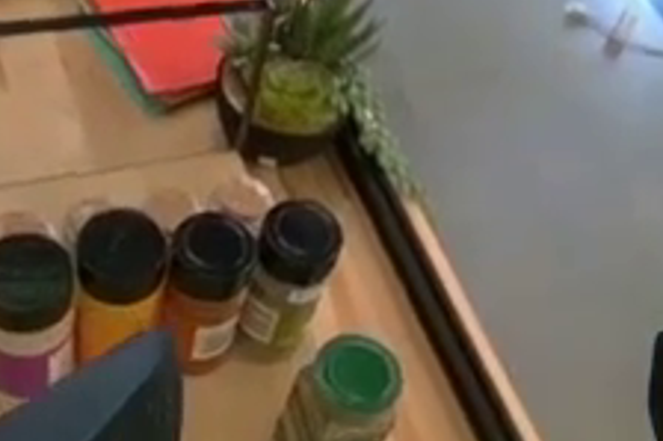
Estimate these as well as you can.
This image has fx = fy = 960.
Which one is more in the foreground, the small green plant at pixel [324, 42] or the green lid at pixel [356, 365]? Tell me briefly.
The green lid, it seems.
How wide does the green lid at pixel [356, 365] measure? Tell me briefly.
Somewhere near 4.0 centimeters.
